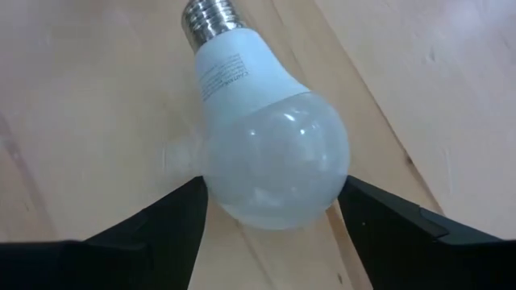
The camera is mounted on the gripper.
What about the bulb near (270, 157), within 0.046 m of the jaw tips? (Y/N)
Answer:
Y
